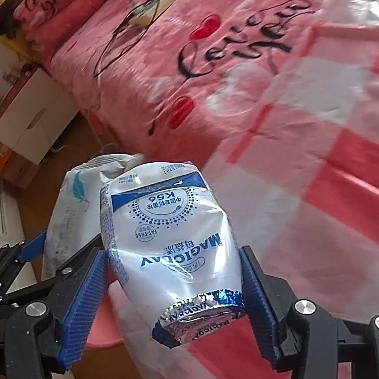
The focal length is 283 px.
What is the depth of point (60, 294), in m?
0.084
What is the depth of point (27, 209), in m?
1.639
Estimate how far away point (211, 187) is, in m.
0.196
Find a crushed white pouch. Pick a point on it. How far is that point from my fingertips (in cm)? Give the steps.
Where the fingertips would meet: pixel (177, 260), depth ≈ 12.9 cm
Crushed white pouch: pixel (172, 240), depth ≈ 11.0 cm
Forward = object depth - fingertip depth = 11.0 - 12.9 = -1.9 cm
Right of the fingertips ≈ -0.2 cm
Down from the fingertips ≈ -1.3 cm
Distance = √(forward² + right² + down²) = √((-1.9)² + (-0.2)² + (-1.3)²) = 2.3 cm
